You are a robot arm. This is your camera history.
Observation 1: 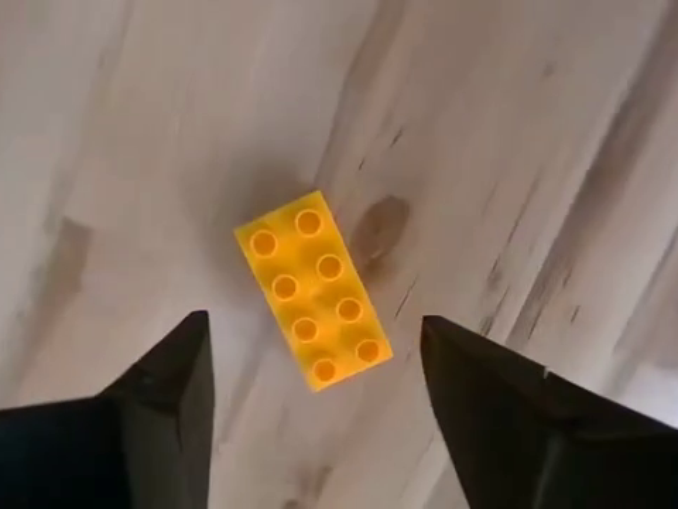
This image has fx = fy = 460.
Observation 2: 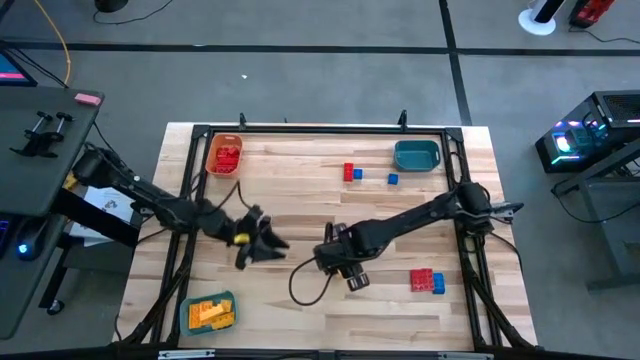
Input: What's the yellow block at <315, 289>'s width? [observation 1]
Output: 0.031 m
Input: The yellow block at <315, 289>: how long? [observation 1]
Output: 0.063 m
